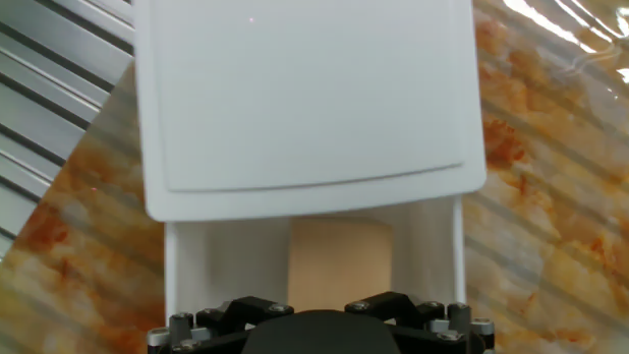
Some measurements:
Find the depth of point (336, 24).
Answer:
22.7 cm
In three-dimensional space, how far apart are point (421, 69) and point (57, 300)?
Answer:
37.7 cm
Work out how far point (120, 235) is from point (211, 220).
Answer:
23.2 cm
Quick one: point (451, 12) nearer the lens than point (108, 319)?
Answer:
Yes
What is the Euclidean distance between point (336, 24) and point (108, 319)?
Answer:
34.1 cm
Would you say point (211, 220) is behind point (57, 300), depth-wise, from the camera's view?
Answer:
No
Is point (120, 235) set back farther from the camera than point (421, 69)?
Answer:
Yes
